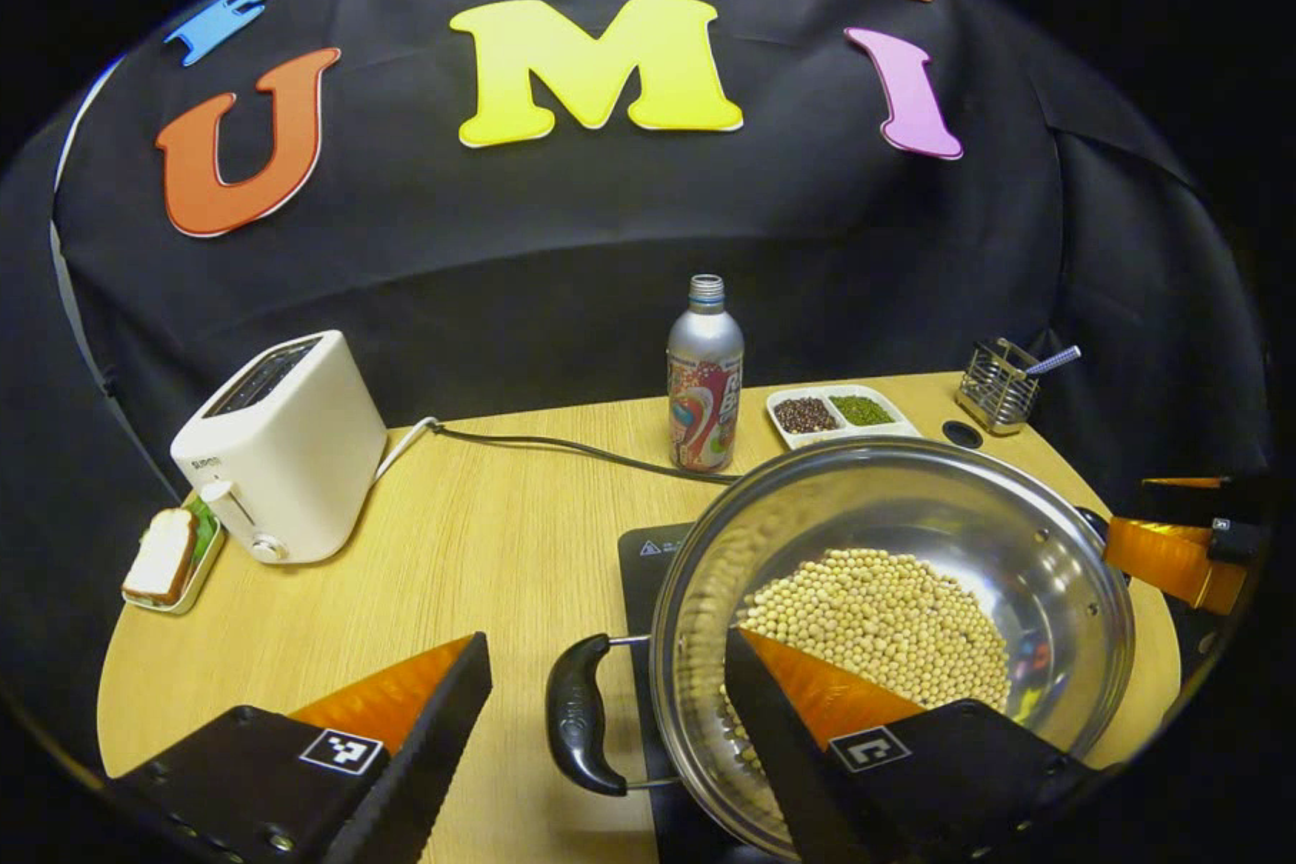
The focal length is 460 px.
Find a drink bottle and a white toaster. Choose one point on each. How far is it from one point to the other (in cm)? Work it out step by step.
Drink bottle: pixel (705, 376), depth: about 32.8 cm
White toaster: pixel (283, 447), depth: about 27.9 cm
Difference in the image plane: about 32.1 cm
Depth difference = 32.8 - 27.9 = 4.9 cm
Straight-line distance = sqrt(difference in the image plane^2 + depth difference^2) = sqrt(32.1^2 + 4.9^2) = 32.5 cm
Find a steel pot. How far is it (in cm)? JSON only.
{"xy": [893, 627], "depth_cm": 19.0}
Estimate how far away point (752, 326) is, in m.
0.582
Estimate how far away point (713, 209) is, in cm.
47.0
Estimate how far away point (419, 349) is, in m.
0.537
